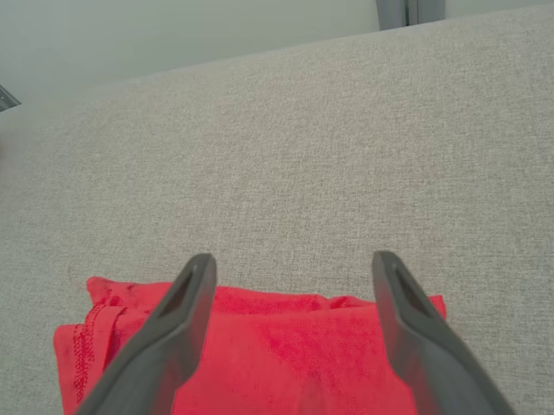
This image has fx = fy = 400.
How far away from the viewer does the surface at (86, 217) sit? Tell me briefly.
Answer: The camera is separated from the surface at (86, 217) by 34.7 centimetres.
Distance of the surface at (511, 255) from the lens? Tell me briefly.
Answer: The surface at (511, 255) lies at roughly 21.4 centimetres from the camera.
camera to the surface at (244, 238) distance pls
Tell me briefly.
Answer: The surface at (244, 238) has a depth from the camera of 27.7 centimetres.
